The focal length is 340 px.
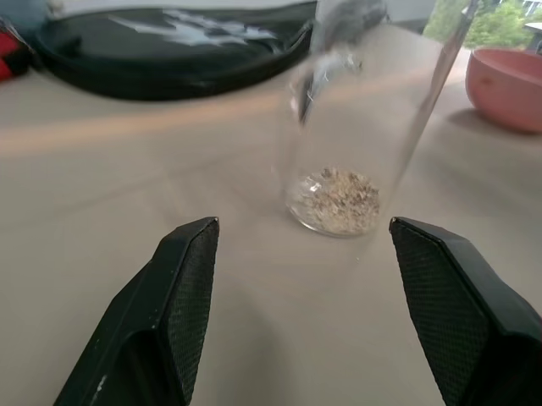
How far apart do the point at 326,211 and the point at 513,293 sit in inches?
5.27

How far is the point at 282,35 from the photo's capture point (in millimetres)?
387

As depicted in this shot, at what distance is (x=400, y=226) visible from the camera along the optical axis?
0.318 ft

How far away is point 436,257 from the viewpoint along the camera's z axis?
75 mm

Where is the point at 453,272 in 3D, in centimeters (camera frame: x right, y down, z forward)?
(3.7, 1.4, 6.8)

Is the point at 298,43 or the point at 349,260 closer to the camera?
the point at 349,260

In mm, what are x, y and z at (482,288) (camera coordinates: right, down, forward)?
(39, 16, 62)

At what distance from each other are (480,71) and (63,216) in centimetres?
36.2

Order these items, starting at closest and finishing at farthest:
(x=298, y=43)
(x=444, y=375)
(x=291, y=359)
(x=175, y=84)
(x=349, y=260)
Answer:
(x=444, y=375), (x=291, y=359), (x=349, y=260), (x=175, y=84), (x=298, y=43)

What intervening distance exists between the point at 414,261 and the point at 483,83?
30.8 cm

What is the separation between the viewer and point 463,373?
64mm

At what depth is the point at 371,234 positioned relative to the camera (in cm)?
18.5

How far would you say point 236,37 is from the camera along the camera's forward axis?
1.199ft

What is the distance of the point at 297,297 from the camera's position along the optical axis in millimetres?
146

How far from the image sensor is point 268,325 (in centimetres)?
13.2

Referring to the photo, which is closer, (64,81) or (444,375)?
(444,375)

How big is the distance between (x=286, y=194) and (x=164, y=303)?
147mm

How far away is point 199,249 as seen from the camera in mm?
81

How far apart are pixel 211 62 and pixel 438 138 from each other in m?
0.220

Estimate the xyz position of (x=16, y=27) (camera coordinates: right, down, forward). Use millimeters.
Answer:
(-244, -169, 316)

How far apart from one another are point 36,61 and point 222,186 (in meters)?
0.242

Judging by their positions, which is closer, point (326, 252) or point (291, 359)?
point (291, 359)

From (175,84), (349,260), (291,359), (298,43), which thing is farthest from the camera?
(298,43)
